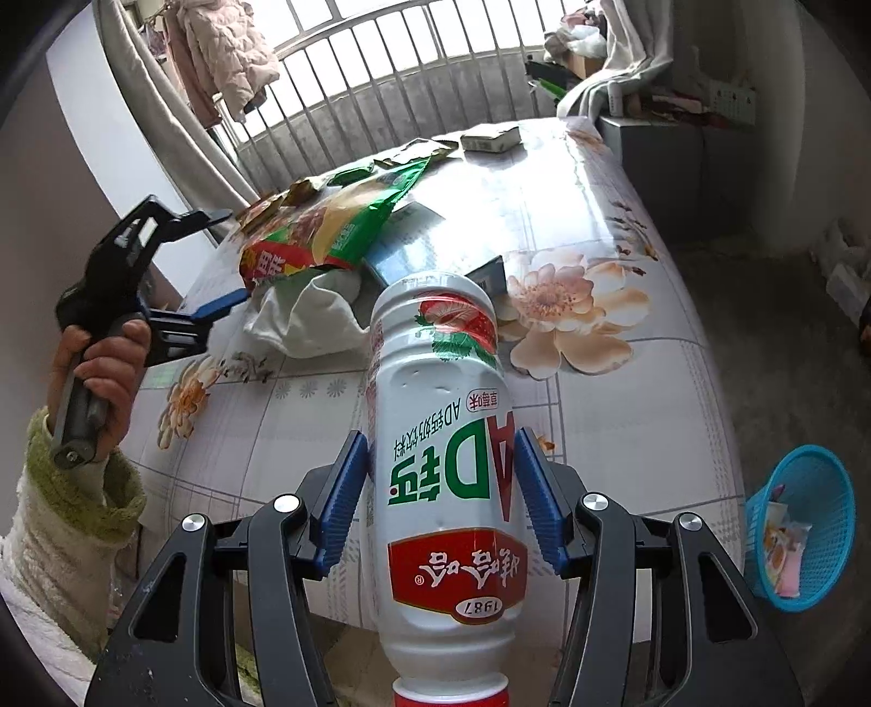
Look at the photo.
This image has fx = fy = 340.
Input: teleop here, will the red-and-green strawberry label at x=461, y=324 fit between the pads at 6 cm open?
Output: yes
Input: quick check: the red-and-green strawberry label at x=461, y=324 or the flat pale carton at x=490, y=138 closer to cam?
Output: the red-and-green strawberry label
Input: How far is the floral glossy cover at x=599, y=381 from where the picture was taken? Roughly is fine.
Output: 16 cm
